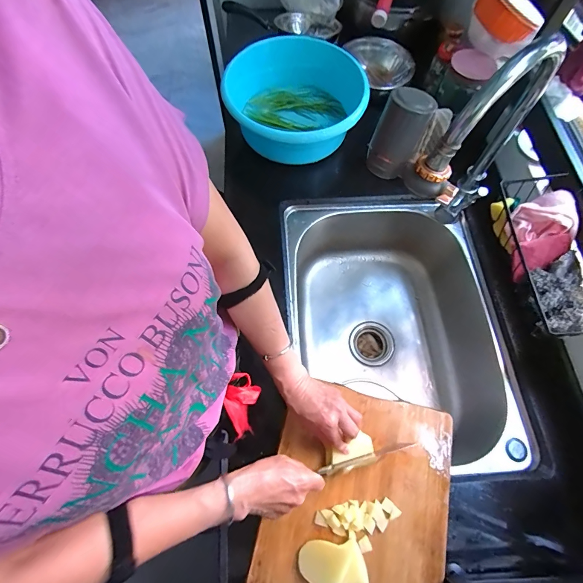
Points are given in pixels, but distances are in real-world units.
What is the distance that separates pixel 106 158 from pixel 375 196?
25.91 inches

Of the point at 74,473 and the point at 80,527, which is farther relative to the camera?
the point at 80,527

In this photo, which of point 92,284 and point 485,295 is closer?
point 92,284

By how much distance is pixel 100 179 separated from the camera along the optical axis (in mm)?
207

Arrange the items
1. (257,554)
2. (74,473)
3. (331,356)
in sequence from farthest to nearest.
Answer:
(331,356)
(257,554)
(74,473)

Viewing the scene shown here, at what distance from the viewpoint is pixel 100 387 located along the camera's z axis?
0.725 feet

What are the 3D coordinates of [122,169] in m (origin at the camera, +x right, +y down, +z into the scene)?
(-0.110, -0.080, 0.222)

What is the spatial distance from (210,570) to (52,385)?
2.392 ft

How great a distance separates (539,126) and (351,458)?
639mm

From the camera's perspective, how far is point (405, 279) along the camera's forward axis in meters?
0.909

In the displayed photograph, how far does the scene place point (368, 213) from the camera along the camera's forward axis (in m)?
0.789

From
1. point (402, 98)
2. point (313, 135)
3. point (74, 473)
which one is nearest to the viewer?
point (74, 473)

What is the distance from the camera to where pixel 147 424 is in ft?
0.831

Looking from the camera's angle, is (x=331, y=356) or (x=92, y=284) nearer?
(x=92, y=284)

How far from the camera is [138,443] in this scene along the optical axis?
9.85 inches

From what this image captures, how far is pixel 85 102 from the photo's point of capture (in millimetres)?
200

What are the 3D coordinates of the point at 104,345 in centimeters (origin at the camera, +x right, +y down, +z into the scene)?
(-12.1, 3.5, 21.9)

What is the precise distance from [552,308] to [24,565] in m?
0.652

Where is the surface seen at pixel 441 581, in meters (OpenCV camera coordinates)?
(0.215, 0.417, 0.487)

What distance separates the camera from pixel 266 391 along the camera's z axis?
28.32 inches

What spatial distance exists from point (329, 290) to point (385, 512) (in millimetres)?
518

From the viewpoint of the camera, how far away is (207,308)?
28.9 centimetres

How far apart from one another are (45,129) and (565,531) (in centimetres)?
104.0
